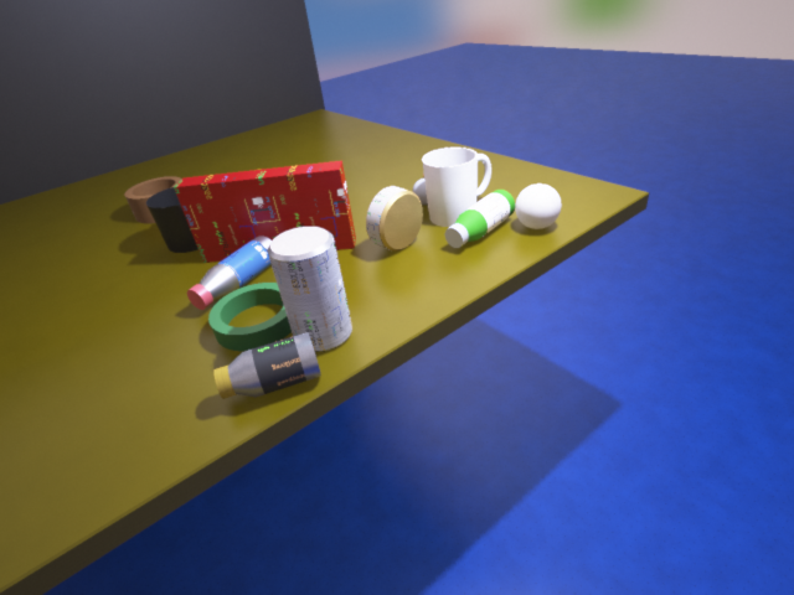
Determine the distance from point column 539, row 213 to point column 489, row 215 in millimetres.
66
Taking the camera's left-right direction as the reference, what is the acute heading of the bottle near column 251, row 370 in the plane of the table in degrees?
20
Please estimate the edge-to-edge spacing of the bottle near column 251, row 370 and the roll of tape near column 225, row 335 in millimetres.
42
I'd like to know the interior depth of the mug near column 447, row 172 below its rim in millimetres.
92
